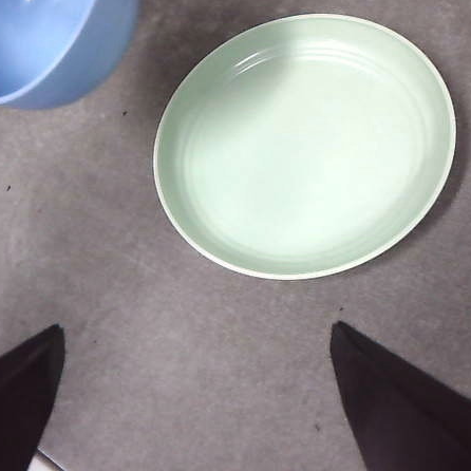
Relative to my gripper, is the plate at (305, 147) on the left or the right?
My answer: right.
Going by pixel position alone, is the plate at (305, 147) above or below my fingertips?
In the image, the plate at (305, 147) is above the fingertips.
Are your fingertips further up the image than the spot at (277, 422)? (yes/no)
Yes.
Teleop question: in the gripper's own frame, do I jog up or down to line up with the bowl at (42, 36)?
It's up in the gripper's frame.
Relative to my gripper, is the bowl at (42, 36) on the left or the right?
My answer: left.
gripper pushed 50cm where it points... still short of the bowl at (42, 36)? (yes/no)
No
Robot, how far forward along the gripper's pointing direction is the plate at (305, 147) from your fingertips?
Something like 0.233m.
